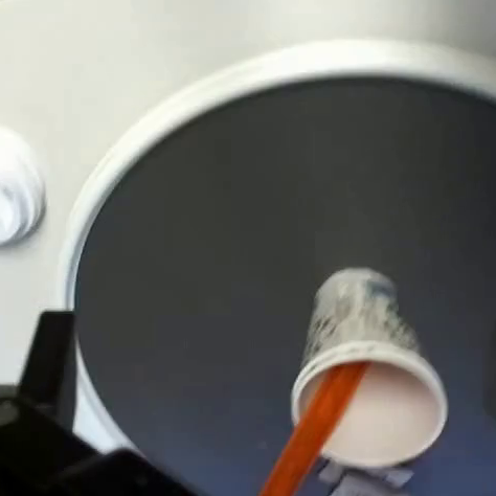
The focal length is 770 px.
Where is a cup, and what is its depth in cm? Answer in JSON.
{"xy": [393, 420], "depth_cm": 48.6}
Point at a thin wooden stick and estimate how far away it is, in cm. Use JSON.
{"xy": [333, 396], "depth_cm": 48.4}
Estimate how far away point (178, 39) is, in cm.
51.6
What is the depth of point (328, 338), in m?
0.486
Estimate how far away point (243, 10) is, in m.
0.500
